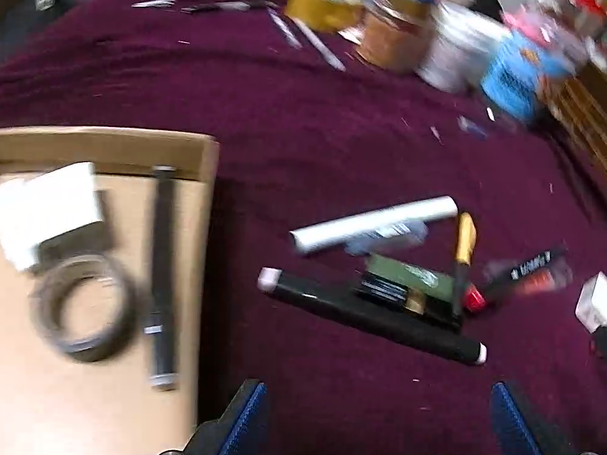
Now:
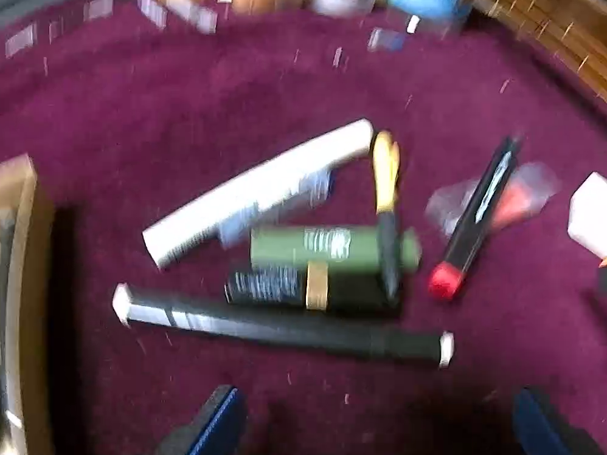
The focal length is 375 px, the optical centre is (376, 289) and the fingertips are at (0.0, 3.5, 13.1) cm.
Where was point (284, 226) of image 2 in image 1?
[390, 253]
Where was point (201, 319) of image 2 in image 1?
[327, 299]
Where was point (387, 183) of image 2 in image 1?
[466, 245]
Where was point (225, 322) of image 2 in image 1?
[344, 306]
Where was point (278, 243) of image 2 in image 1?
[390, 264]
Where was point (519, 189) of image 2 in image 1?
[546, 273]
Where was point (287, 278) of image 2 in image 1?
[395, 289]
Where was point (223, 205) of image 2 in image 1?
[354, 226]
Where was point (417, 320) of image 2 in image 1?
[467, 336]
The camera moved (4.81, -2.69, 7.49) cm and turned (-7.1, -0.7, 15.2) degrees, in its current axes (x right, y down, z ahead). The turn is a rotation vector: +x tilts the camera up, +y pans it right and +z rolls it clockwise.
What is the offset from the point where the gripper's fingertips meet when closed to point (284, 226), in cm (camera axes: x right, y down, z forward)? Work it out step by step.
In image 1: (390, 253)
Lens distortion: small
Without the rotation = (390, 253) rotated by (7.1, 0.7, -15.2) degrees = (379, 203)
Disparity in x = 379 - 284 = 95 px
Pixels from centre = 379 - 376 = 3 px
Depth = (focal length * move right - pixels from centre * move ahead) / disparity = (375 * 4.81 - 3 * 7.49) / 95 = (1803.75 - 22.47) / 95 = 1781.28 / 95 = 18.8 cm
Right of the camera: about -4.7 cm
Down from the camera: about -3.3 cm
Offset = (right, down, depth) - fingertips = (-4.7, -3.3, 18.8) - (0.0, 3.5, 13.1) = (-4.7, -6.8, 5.7) cm
Between the fingers? no
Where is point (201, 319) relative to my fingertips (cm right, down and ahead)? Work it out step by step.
In image 1: (327, 299)
Lens distortion: too large to triangulate
Depth: about 14.0 cm
Right of the camera: about -7.1 cm
Down from the camera: about 1.2 cm
Offset = (right, down, depth) - fingertips = (-7.1, 1.2, 14.0) - (0.0, 3.5, 13.1) = (-7.1, -2.3, 0.9) cm
Between the fingers? no
